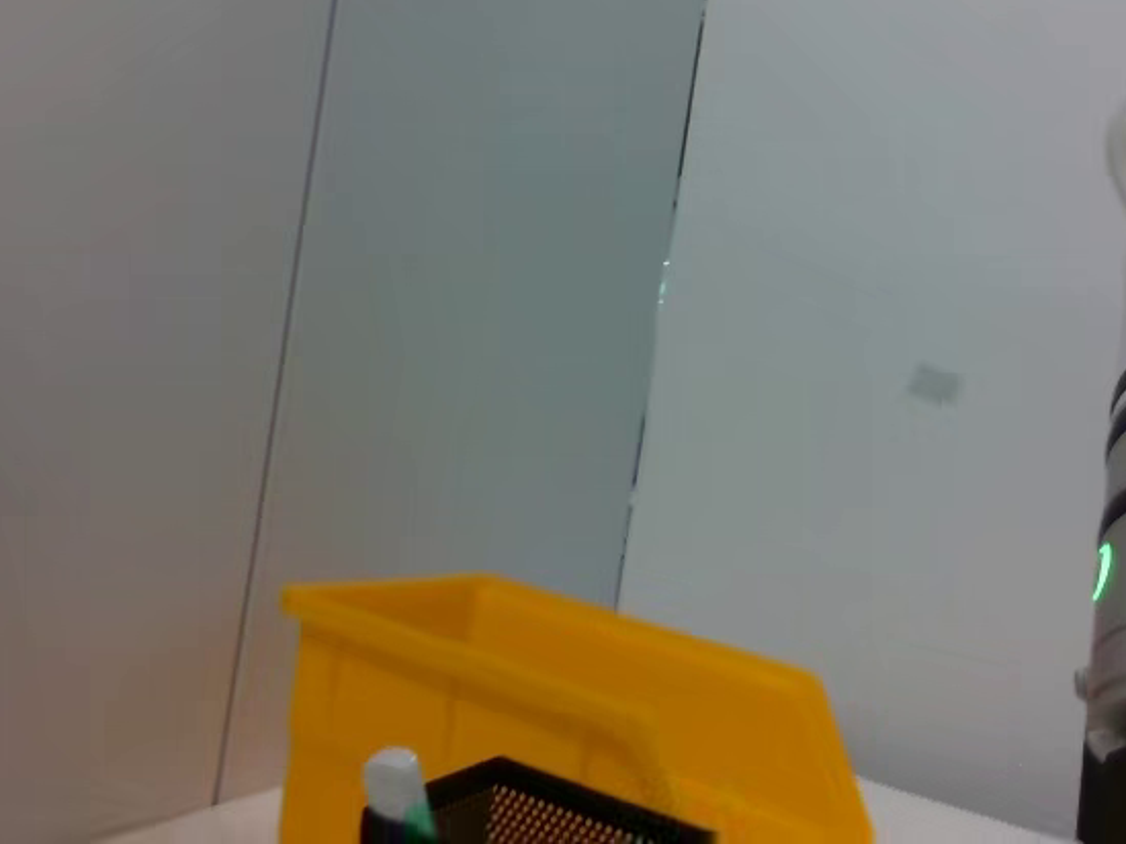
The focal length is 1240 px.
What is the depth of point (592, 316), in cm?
85.9
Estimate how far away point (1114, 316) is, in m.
0.826
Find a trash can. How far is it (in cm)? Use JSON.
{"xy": [545, 699], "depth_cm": 44.8}
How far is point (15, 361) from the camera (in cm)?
47.7
